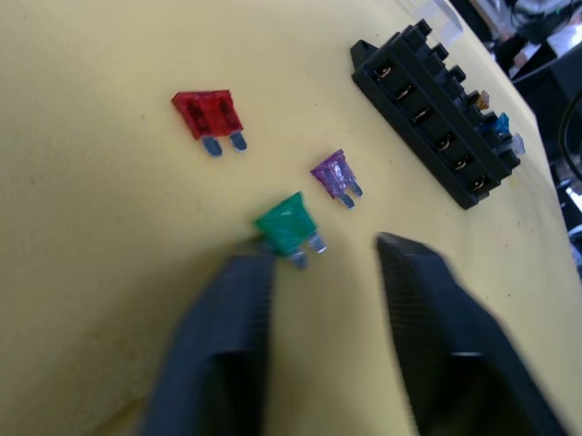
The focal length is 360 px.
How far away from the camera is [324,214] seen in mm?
121

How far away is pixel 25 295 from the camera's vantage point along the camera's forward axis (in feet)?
0.210

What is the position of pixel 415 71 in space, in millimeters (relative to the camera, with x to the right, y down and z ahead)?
(61, -73, 176)

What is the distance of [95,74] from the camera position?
92mm

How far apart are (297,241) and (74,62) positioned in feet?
0.241

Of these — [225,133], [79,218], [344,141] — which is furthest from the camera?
[344,141]

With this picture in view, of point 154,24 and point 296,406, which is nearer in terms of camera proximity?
point 296,406

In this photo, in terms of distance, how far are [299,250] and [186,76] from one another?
6.4 cm

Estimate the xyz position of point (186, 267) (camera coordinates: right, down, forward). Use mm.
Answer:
(-24, 11, 83)

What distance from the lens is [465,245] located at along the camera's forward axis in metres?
0.170

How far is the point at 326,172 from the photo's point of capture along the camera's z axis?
0.414 feet

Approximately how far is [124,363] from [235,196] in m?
0.050

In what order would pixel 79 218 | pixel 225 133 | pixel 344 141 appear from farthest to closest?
pixel 344 141, pixel 225 133, pixel 79 218

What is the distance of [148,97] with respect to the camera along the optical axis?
0.099 metres

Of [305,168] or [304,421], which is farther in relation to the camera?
[305,168]

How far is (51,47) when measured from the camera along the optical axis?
0.290 ft

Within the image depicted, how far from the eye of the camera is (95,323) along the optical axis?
6.8 centimetres

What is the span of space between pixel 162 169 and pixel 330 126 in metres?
0.082

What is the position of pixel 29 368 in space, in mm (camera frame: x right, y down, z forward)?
(-44, 25, 60)

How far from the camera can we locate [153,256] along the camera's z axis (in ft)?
0.262

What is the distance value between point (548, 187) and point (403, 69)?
255mm

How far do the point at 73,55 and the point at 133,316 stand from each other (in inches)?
2.71

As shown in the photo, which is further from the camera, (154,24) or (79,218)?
(154,24)
